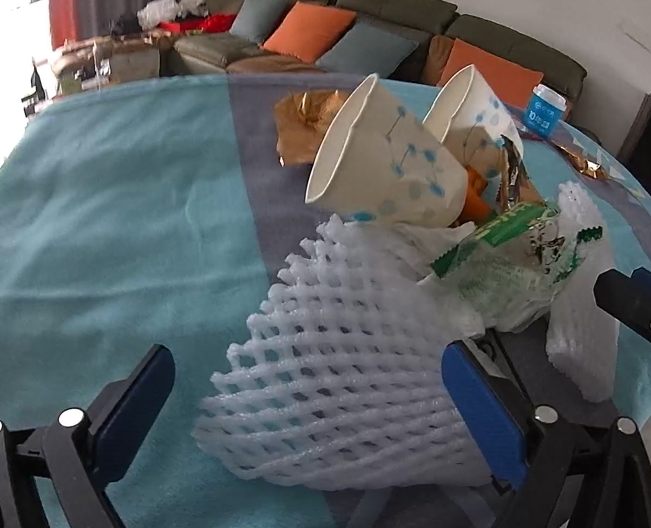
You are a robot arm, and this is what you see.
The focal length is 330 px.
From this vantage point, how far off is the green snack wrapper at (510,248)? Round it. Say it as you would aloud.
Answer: thirteen centimetres
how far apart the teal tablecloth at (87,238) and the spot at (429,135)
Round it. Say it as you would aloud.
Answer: twenty-one centimetres
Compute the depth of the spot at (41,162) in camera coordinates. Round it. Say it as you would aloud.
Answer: eighteen centimetres
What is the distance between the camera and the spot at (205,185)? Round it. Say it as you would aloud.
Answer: nineteen centimetres
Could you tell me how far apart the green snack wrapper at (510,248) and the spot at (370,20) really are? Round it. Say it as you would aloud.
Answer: one hundred eighty-one centimetres
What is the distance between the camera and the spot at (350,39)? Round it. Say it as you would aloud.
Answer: one hundred forty-one centimetres
